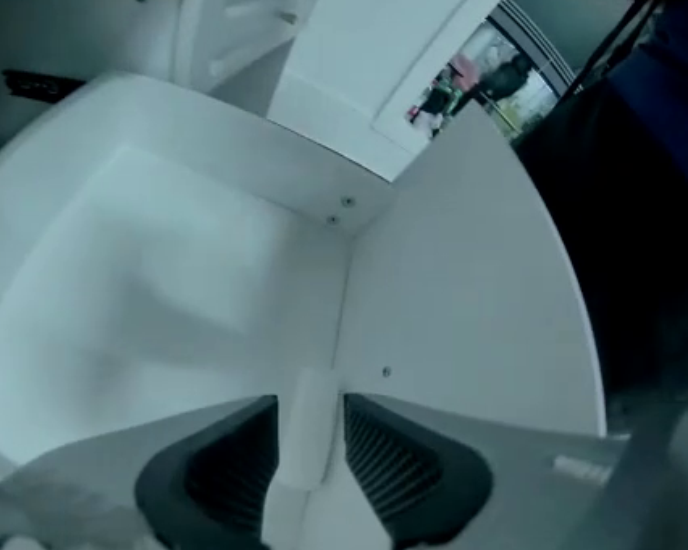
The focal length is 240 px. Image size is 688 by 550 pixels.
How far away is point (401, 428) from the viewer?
7.7cm

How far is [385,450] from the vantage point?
8.3cm

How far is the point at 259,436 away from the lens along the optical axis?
88mm

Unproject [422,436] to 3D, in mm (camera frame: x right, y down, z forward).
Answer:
(26, 51, 70)

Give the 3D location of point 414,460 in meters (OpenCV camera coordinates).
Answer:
(0.024, 0.060, 0.068)

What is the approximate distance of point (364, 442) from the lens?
0.099 meters

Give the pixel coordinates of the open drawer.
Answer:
(128, 312)

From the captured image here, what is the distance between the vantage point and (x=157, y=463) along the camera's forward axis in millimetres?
41

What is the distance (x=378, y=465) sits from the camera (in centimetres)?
8.8

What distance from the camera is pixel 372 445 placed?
0.093 m

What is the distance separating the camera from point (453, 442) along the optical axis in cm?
6.4
